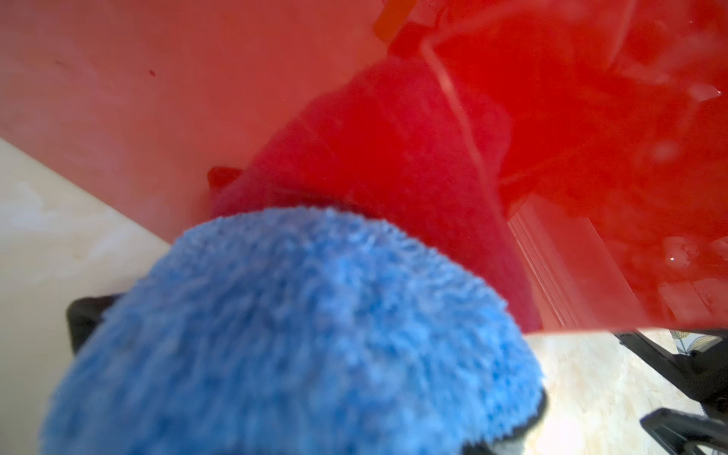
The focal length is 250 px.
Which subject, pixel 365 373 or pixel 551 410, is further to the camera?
pixel 551 410

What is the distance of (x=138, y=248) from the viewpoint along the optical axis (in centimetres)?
9.9

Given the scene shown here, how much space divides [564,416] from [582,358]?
0.074 m

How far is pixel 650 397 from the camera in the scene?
0.323 meters

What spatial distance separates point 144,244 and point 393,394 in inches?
4.29

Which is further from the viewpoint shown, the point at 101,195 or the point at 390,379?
the point at 101,195

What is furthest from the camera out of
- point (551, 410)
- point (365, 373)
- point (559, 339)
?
point (559, 339)

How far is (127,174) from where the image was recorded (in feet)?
0.331

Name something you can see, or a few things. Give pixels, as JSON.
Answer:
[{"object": "blue cloth", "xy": [295, 335]}, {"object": "red wall", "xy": [157, 98]}]

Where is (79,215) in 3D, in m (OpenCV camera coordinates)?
(-0.103, -0.002, 0.093)

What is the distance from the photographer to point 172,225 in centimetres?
10.5

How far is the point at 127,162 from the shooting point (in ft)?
0.331

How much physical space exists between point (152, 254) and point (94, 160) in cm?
3.9

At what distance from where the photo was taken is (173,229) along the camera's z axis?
105 mm

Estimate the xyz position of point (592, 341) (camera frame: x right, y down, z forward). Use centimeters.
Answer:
(26.4, 12.7, 28.9)

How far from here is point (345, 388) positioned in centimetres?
4.0

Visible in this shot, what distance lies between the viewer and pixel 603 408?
0.848ft
